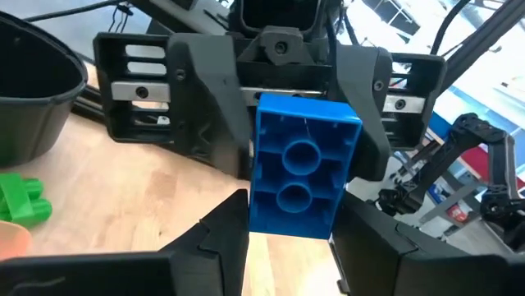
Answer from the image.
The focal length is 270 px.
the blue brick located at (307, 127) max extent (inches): 2
